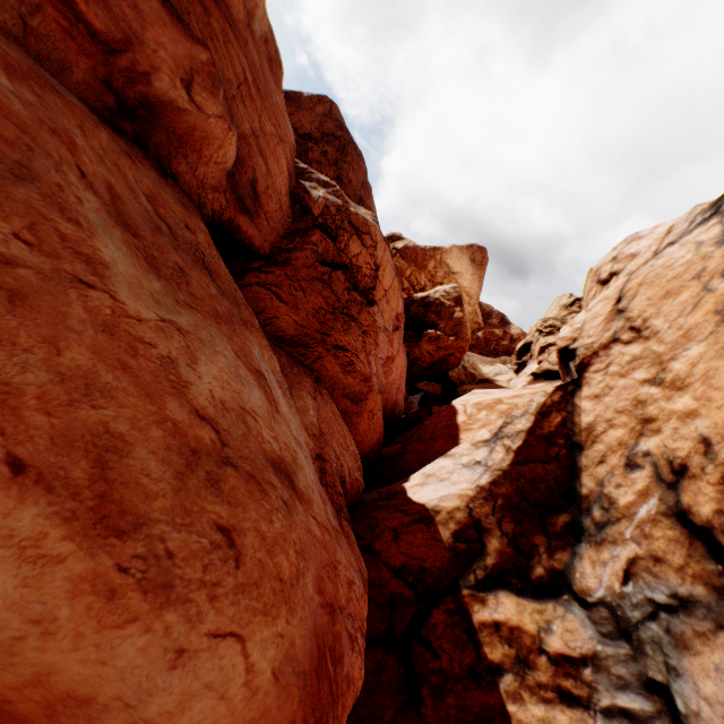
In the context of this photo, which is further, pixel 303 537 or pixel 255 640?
pixel 303 537

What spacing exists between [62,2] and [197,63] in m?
3.88

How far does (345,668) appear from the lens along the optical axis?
5809 millimetres

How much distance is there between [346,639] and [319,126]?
4539 cm

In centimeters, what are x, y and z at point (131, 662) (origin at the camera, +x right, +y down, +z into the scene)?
(-234, 305, 367)

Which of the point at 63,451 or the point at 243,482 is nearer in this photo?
the point at 63,451

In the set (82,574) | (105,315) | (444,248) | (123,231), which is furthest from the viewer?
(444,248)

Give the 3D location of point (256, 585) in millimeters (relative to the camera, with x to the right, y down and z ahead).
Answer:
(-1345, 2840, 4602)

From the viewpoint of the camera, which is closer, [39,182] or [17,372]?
[17,372]

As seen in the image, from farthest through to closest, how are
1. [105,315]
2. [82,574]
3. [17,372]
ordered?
[105,315] > [17,372] > [82,574]

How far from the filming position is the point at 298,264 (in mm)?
18219

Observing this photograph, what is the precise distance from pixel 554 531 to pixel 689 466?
13.4 ft

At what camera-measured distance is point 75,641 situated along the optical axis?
3.54 meters

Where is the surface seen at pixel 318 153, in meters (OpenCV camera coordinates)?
(-4.53, -21.69, 37.62)

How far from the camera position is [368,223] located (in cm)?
2319

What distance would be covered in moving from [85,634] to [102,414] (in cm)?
224

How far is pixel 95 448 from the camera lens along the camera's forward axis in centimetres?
421

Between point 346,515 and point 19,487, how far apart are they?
6.74 m

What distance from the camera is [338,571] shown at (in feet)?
21.7

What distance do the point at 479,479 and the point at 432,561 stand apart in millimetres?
3177

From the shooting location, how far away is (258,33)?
19375mm

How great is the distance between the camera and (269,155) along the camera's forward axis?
17375 millimetres

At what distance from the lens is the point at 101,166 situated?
7359 mm
